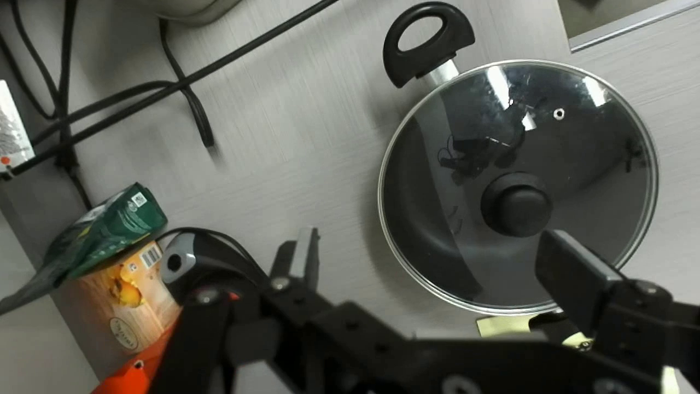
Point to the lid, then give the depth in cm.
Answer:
[437, 219], 42.4 cm

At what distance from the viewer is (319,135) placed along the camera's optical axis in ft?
1.71

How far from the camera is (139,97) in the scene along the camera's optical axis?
0.55 metres

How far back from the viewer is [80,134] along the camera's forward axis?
52.9 centimetres

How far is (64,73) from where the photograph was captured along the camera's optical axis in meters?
0.55

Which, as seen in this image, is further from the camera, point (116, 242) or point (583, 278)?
point (116, 242)

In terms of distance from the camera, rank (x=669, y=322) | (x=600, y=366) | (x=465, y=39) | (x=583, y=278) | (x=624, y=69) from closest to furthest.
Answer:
1. (x=600, y=366)
2. (x=669, y=322)
3. (x=583, y=278)
4. (x=465, y=39)
5. (x=624, y=69)

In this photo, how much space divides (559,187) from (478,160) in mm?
77

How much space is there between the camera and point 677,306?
0.12 m

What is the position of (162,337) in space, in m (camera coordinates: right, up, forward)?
(-0.274, -0.201, 0.581)

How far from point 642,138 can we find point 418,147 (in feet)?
0.63

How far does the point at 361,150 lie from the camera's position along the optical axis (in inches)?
20.32

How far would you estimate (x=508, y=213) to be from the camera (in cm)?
34.6

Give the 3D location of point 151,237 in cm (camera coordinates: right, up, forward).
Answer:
(-29.9, -5.7, 60.0)

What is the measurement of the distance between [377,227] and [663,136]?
1.141 feet

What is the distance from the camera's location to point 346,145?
0.52m

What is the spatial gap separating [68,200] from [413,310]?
0.54 metres

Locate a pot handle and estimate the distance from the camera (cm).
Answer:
(459,30), 35.6 cm
